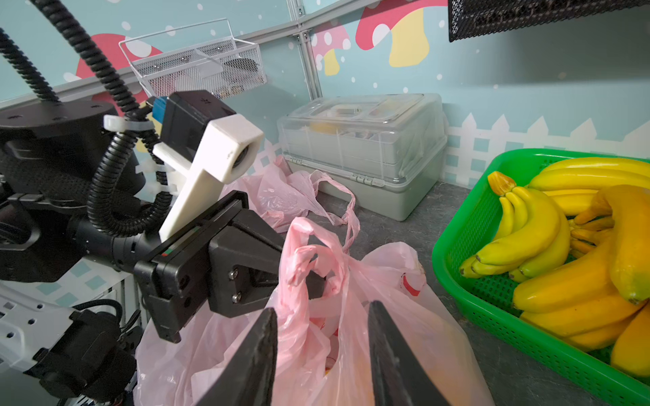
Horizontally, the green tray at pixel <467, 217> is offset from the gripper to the right.
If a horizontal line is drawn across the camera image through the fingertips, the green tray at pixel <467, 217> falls above it.
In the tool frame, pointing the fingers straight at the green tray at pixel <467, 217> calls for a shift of 24.1 centimetres to the right and 10.8 centimetres down.
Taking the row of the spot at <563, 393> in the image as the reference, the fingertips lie above it.
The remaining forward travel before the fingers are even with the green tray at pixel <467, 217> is 26.0 centimetres.
